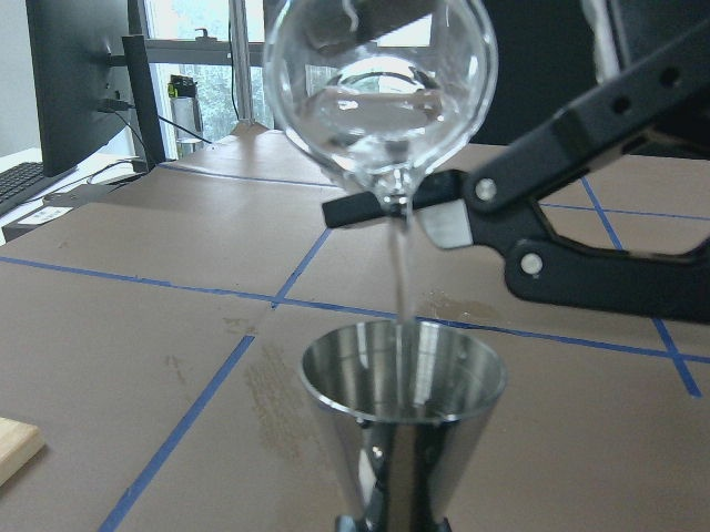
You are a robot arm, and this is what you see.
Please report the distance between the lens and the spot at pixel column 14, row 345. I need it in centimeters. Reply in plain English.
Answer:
The spot at pixel column 14, row 345 is at a depth of 48.3 cm.
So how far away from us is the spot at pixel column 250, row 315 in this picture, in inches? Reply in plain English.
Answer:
The camera is separated from the spot at pixel column 250, row 315 by 21.1 in.
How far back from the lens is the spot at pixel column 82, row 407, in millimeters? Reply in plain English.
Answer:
Relative to the camera, the spot at pixel column 82, row 407 sits at a depth of 410 mm.
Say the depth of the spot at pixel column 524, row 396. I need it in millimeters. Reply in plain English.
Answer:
Seen from the camera, the spot at pixel column 524, row 396 lies at a depth of 430 mm.
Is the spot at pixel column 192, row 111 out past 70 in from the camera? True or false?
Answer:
False.
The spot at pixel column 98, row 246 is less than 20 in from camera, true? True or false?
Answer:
False.
